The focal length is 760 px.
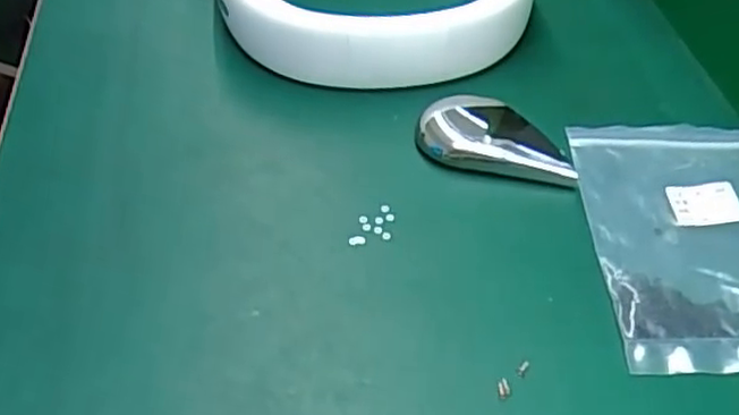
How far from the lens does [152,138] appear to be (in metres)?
0.394

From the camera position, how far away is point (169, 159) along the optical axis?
38.2cm

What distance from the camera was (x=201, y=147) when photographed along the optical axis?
1.276 ft

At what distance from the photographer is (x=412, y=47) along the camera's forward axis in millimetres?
401

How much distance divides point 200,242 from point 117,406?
0.086m

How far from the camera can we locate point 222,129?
400mm

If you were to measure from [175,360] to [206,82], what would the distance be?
189mm

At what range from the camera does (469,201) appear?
0.367 meters

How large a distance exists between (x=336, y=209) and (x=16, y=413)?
157 millimetres

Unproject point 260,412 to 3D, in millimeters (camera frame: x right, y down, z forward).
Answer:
(-41, 76, 282)

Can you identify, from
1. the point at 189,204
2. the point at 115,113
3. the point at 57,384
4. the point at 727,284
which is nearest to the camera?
the point at 57,384

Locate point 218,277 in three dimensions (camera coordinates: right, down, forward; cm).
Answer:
(-6.6, 3.0, 32.8)

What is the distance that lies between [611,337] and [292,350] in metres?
0.129

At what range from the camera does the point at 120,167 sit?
1.240ft

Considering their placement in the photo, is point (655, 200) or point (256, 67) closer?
point (655, 200)

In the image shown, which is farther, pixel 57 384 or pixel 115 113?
pixel 115 113

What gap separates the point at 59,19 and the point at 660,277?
374 millimetres

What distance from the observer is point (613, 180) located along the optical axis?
0.373 m

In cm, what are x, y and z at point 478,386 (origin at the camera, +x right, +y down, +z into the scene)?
(4.2, 6.9, 29.3)

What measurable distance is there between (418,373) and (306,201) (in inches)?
4.19

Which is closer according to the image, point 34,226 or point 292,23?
point 34,226

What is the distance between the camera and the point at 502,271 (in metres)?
0.333

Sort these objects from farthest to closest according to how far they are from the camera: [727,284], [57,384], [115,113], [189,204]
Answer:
[115,113], [189,204], [727,284], [57,384]
